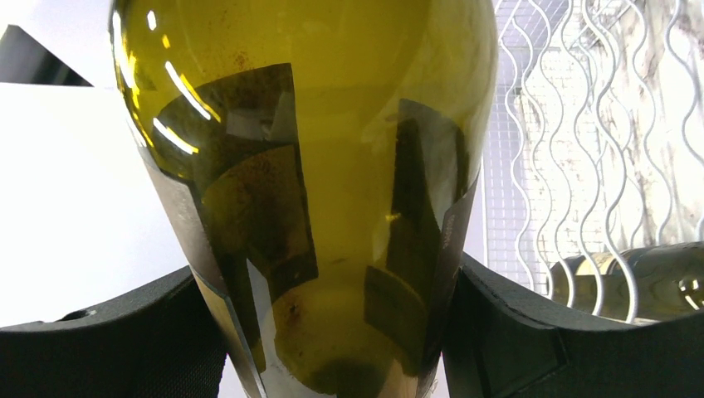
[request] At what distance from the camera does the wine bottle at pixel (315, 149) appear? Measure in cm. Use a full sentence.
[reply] The wine bottle at pixel (315, 149) is at a depth of 5.2 cm.
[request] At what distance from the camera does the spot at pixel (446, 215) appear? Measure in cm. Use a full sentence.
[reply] The spot at pixel (446, 215) is at a depth of 6.6 cm.
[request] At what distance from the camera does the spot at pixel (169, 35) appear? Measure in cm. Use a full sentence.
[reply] The spot at pixel (169, 35) is at a depth of 4.8 cm.
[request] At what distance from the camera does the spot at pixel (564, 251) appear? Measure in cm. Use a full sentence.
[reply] The spot at pixel (564, 251) is at a depth of 54.0 cm.
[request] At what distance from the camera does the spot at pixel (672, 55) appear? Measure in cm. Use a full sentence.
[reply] The spot at pixel (672, 55) is at a depth of 34.8 cm.
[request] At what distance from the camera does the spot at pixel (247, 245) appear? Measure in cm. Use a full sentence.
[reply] The spot at pixel (247, 245) is at a depth of 6.2 cm.
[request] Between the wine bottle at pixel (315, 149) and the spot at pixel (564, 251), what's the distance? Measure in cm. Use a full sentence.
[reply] The wine bottle at pixel (315, 149) and the spot at pixel (564, 251) are 59.1 cm apart.
